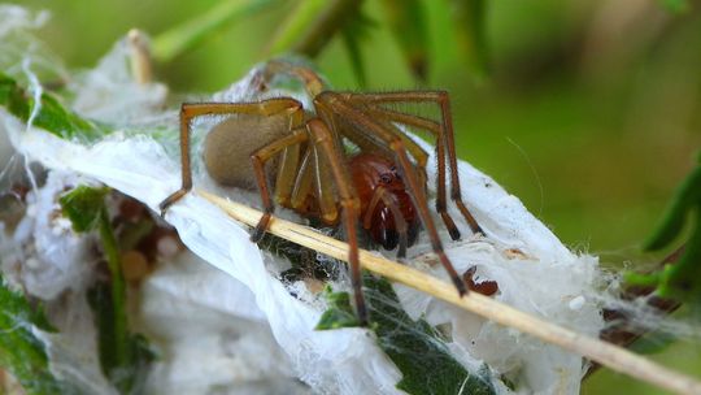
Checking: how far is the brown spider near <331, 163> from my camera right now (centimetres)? 7.8 cm from the camera.
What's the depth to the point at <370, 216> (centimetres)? It's 7.9 cm away.
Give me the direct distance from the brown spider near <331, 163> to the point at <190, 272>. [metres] Around 0.012 m.
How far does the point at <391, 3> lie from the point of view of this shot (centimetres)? Approximately 9.4 cm.
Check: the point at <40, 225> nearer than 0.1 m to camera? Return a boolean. True
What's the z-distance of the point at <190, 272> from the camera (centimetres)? The point at <190, 272> sits about 8.4 cm away.
